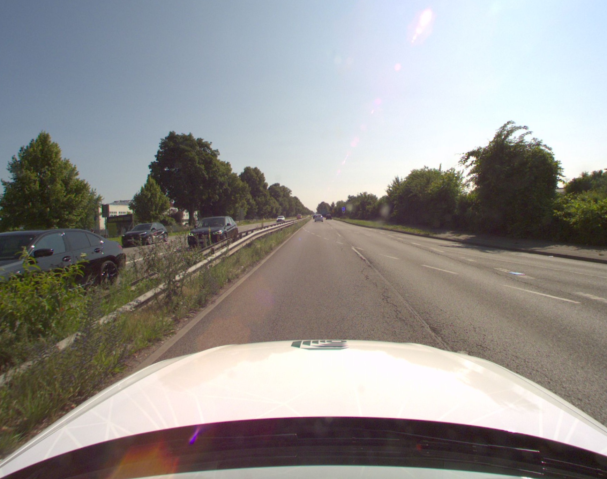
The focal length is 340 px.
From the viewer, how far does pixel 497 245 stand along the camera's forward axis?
52.9 feet

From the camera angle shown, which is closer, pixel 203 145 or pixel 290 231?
pixel 290 231

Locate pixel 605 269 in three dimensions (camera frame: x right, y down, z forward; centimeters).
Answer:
(880, 86, 966)

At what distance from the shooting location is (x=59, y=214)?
31898 millimetres

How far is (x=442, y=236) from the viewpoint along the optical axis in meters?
21.0

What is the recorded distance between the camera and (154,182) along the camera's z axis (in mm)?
46964

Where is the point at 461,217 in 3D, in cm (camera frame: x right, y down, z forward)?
(1201, -164, 2520)

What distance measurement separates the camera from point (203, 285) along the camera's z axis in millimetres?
6361

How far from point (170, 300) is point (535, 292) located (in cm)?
670

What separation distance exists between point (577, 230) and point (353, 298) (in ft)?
49.4

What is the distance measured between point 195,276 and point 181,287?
5.15ft

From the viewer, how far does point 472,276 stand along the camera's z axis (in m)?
8.31

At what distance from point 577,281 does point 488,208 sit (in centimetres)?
1405

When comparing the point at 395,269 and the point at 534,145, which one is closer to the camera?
the point at 395,269

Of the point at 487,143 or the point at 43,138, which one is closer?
the point at 487,143

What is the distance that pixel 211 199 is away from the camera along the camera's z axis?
69.8 metres

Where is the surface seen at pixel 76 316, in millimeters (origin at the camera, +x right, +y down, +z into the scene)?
(-2588, 855, 4042)

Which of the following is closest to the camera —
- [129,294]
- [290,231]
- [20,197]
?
[129,294]

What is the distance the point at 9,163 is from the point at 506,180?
1562 inches

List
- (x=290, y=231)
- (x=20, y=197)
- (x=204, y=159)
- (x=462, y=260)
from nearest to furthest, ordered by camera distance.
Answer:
1. (x=462, y=260)
2. (x=290, y=231)
3. (x=20, y=197)
4. (x=204, y=159)

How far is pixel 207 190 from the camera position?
192 feet

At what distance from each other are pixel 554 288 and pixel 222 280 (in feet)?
22.6

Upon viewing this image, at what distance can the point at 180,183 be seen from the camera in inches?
2072
